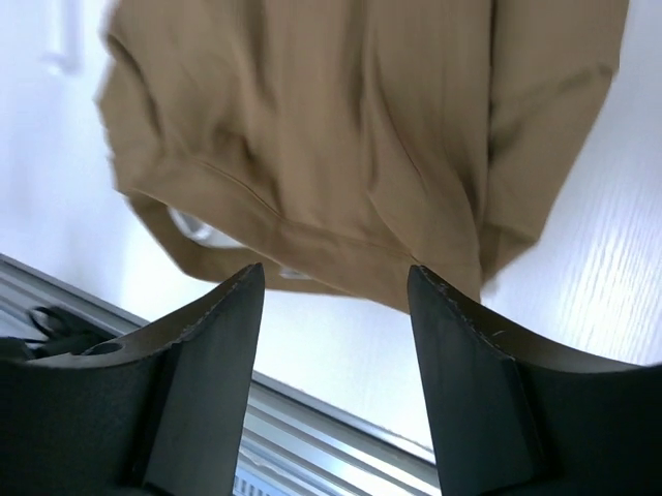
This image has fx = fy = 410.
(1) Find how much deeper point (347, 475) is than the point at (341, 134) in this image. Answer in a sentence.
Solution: Point (347, 475) sits deeper in the scene than the point at (341, 134), by 6.9 centimetres.
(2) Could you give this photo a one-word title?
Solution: Fabric
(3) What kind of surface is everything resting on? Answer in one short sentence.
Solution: It is a smooth white surface with a silvery metallic edge.
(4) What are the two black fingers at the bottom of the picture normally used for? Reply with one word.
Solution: Gripping
